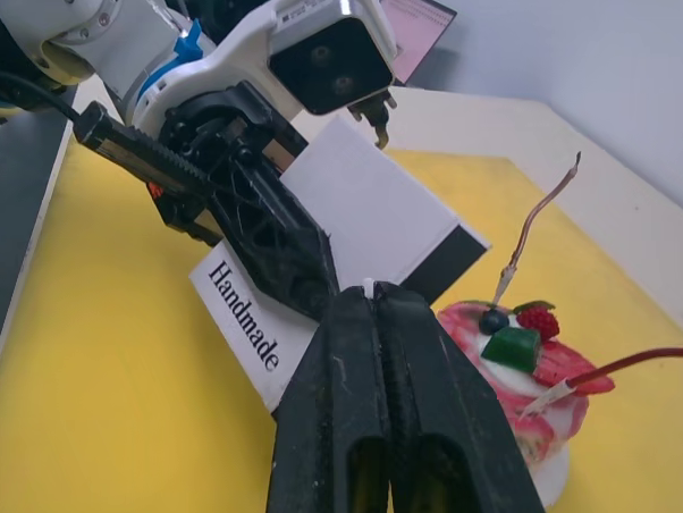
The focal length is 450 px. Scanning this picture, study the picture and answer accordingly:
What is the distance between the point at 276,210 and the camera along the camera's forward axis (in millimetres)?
144

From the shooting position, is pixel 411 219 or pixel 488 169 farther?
pixel 488 169

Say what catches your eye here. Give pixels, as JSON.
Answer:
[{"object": "red candle", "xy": [612, 366]}, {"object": "brown candle", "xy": [531, 219]}]

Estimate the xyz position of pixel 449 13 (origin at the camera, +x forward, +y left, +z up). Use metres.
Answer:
(1.019, -0.252, 0.568)

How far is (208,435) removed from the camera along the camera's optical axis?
0.715 feet

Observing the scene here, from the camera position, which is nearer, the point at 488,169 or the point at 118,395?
the point at 118,395

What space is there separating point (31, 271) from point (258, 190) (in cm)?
20.5

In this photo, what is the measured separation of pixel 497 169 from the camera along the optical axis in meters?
0.539

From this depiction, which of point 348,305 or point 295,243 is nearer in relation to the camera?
point 348,305

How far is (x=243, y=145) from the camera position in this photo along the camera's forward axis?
0.524ft

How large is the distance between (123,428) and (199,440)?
0.121 ft

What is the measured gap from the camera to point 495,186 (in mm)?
503

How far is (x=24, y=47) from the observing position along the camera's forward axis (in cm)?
21.3

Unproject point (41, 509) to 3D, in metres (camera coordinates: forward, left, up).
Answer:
(0.180, 0.124, -0.105)

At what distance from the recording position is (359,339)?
73 mm

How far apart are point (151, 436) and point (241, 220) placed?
0.130 meters

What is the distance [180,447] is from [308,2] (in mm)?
203

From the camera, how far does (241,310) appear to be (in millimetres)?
152
